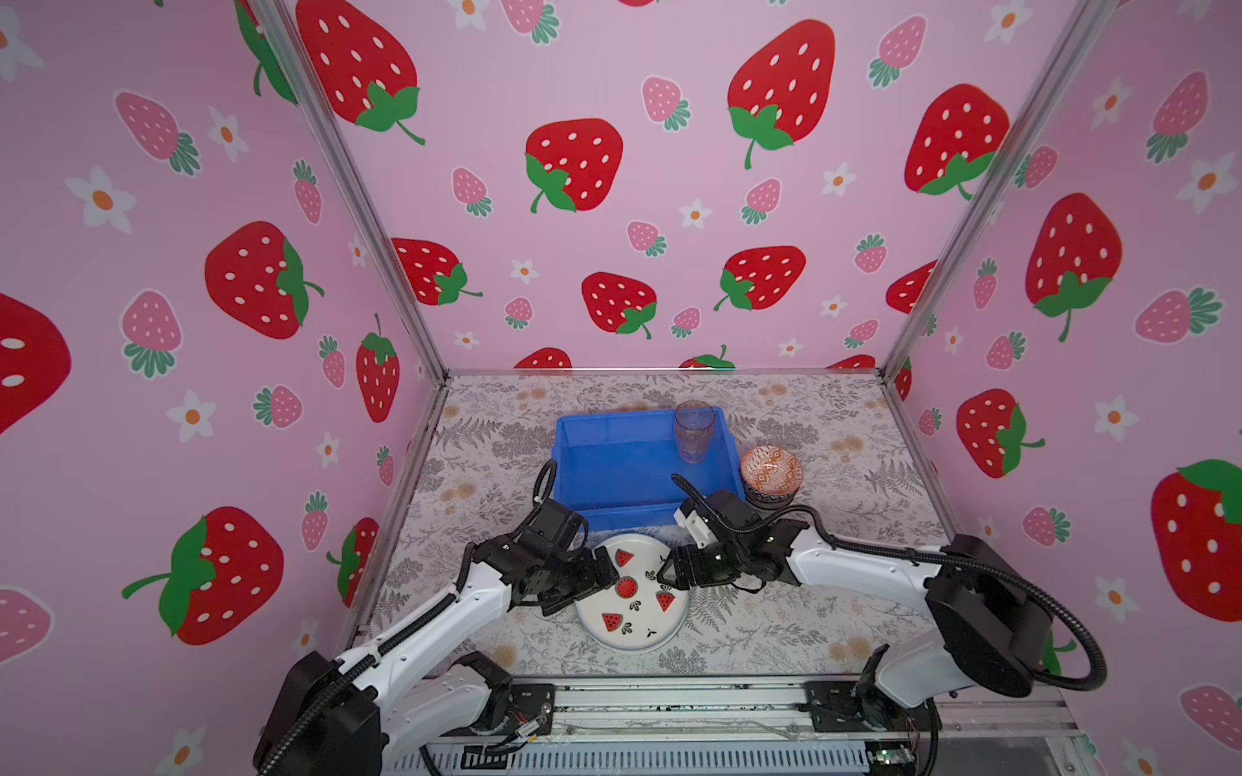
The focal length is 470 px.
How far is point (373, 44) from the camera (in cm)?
74.0
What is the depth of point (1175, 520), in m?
0.60
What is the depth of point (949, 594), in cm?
44.7
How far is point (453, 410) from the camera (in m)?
1.17
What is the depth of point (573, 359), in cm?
126.3
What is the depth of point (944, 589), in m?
0.45
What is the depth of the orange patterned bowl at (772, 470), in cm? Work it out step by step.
Endpoints: (741, 470), (804, 470)
Real size ≈ 11.9 cm
Apparent size = 804 - 741 = 63 px
Distance = focal length × real size / apparent size = 470 × 11.9 / 63 = 88.8 cm
